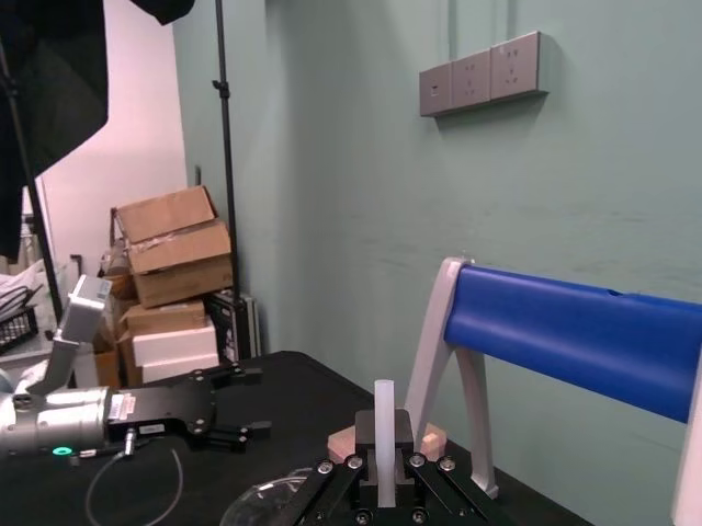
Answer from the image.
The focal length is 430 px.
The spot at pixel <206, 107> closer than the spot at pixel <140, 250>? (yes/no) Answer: no
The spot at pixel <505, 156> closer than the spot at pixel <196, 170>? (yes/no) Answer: yes
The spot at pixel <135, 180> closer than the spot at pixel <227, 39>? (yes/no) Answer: no
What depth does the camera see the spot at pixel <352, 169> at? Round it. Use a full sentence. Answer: The camera's distance to the spot at pixel <352, 169> comes out to 1.1 m.
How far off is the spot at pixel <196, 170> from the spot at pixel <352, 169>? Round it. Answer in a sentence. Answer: A string stretched from the spot at pixel <352, 169> to the spot at pixel <196, 170> would measure 1.4 m.
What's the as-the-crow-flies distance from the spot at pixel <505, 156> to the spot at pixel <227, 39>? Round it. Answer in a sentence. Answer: Between the spot at pixel <505, 156> and the spot at pixel <227, 39>, the distance is 1.4 m.
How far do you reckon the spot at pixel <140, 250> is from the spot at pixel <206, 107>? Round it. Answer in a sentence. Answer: The distance separating the spot at pixel <140, 250> and the spot at pixel <206, 107> is roughly 0.8 m.
